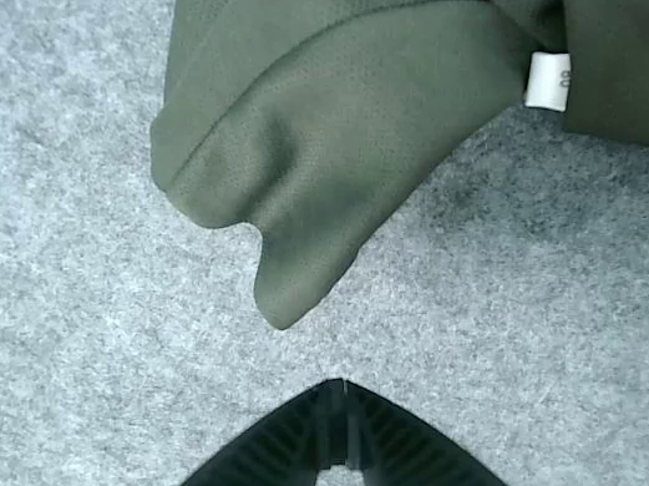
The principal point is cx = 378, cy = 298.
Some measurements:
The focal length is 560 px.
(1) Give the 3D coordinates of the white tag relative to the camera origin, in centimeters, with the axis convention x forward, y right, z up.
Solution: 13.6, 4.2, 5.3
